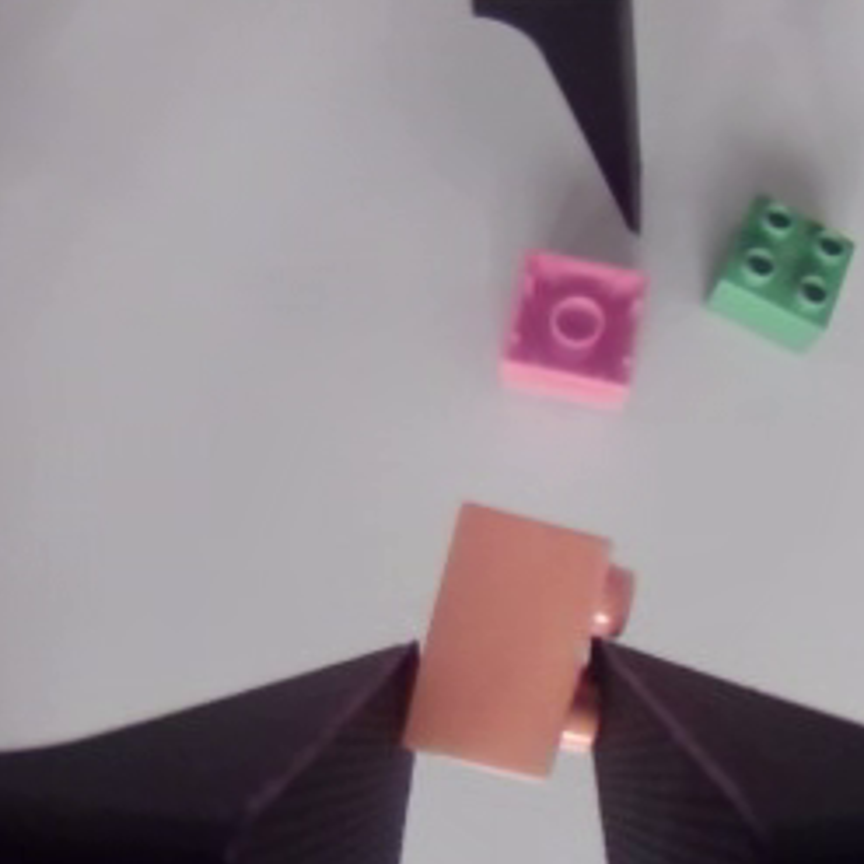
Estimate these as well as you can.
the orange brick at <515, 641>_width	2.1 cm.
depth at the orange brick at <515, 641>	9.3 cm.
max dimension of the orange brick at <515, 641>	3.1 cm.
